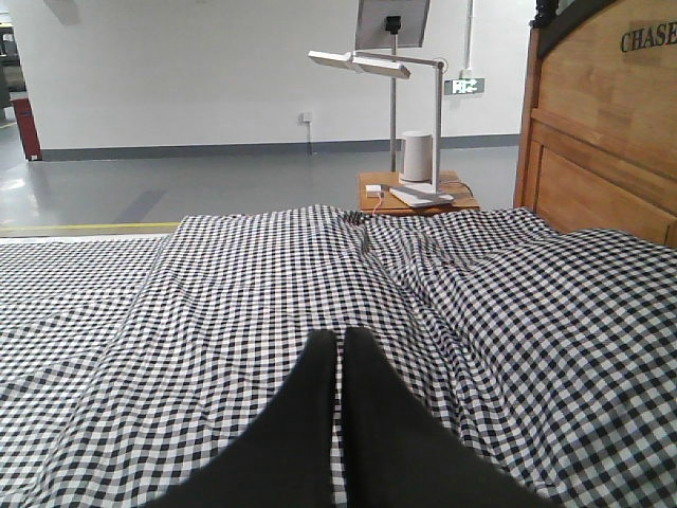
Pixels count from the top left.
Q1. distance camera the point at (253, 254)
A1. 1.172 meters

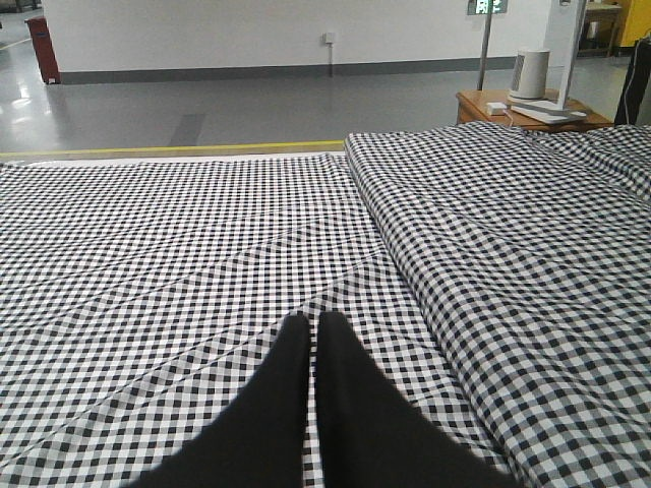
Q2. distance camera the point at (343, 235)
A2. 1.046 meters

